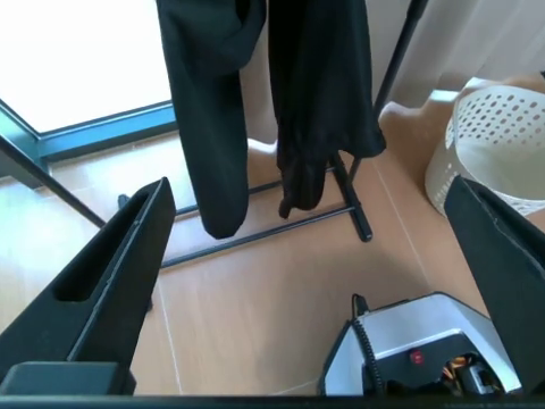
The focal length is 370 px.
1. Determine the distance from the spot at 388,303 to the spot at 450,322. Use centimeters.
About 26.1 centimeters.
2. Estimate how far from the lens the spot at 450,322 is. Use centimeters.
Approximately 88.8 centimeters.
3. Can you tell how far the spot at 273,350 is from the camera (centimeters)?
Somewhere near 109.0 centimeters.
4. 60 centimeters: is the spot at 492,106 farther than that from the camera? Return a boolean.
True
